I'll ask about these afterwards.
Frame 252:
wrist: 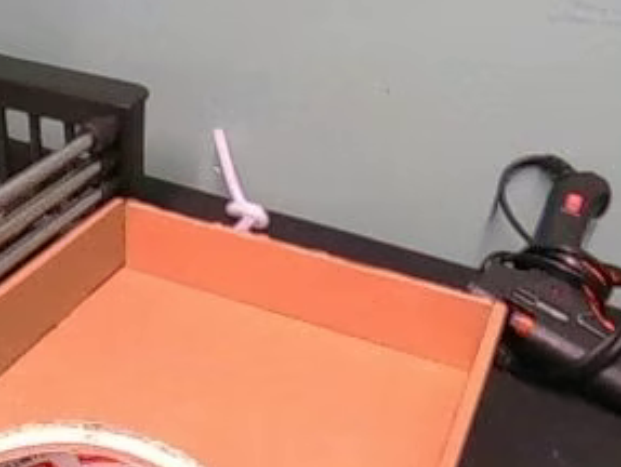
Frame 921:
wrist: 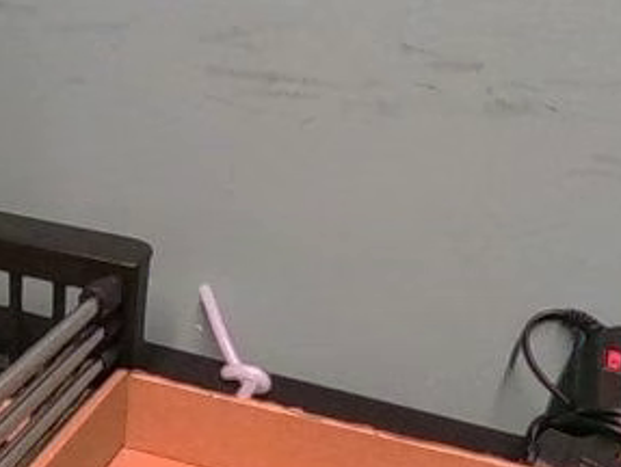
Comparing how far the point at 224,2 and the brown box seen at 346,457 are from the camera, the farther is the point at 224,2.
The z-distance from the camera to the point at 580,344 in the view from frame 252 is 38 centimeters.
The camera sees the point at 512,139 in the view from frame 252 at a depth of 46 centimeters.
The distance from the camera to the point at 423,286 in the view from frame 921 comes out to 45 centimeters.
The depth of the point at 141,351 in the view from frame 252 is 39 centimeters.
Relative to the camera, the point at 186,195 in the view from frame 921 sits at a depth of 47 centimeters.
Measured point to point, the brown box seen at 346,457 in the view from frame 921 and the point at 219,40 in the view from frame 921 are 22 centimeters apart.
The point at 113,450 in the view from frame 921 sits 37 centimeters from the camera.
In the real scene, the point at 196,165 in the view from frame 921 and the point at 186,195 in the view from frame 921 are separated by 2 centimeters, point to point.
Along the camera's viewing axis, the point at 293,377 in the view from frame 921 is 48 centimeters out.
